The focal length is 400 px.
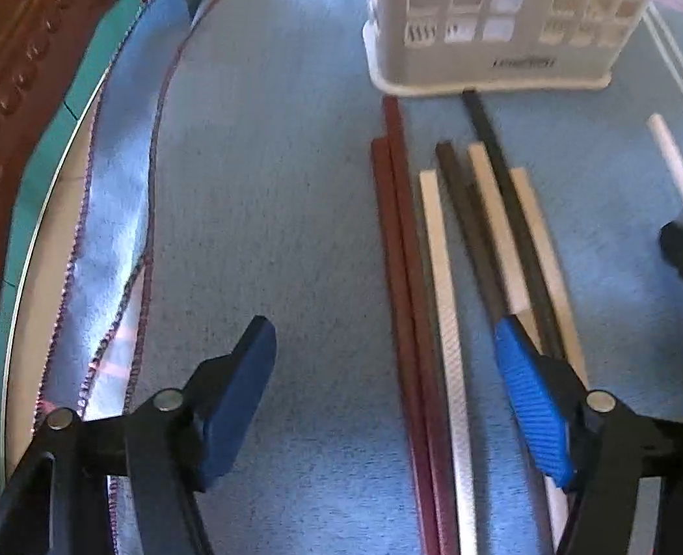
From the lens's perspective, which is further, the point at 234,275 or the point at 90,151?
the point at 90,151

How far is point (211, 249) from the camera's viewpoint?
0.476 ft

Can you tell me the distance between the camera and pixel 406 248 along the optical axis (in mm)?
140

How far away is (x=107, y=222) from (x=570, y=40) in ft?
0.755

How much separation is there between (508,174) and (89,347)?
0.179 m

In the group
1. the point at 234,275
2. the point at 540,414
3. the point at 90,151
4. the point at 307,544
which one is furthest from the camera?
the point at 90,151

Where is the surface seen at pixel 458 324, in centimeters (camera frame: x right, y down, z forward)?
(4.0, 1.7, 13.2)

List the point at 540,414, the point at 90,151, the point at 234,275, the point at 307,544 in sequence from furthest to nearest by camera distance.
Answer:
the point at 90,151
the point at 234,275
the point at 307,544
the point at 540,414

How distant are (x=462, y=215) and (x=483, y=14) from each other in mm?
90

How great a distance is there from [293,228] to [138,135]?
0.092 metres

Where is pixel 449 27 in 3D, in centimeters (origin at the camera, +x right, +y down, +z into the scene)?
(4.5, -10.6, 14.3)

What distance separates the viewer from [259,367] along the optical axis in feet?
0.342

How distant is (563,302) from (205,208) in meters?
0.140

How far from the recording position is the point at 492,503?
0.358 ft

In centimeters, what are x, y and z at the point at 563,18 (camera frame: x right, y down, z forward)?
(10.0, -11.6, 13.3)

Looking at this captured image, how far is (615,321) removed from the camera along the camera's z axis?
0.409ft

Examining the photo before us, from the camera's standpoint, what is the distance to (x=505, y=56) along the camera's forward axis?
0.514 ft

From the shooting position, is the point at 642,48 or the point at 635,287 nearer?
the point at 635,287

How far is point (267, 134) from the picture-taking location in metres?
0.161

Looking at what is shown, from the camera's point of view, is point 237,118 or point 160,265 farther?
point 237,118

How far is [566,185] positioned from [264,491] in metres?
0.163

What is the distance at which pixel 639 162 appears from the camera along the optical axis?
144mm

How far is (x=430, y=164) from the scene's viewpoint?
154mm
